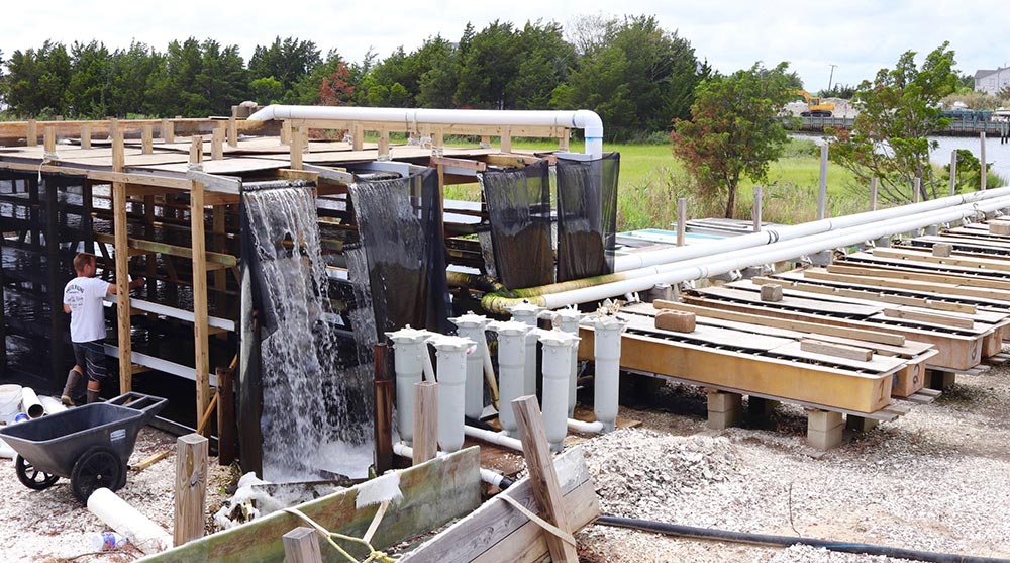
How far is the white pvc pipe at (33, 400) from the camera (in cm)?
1099.2
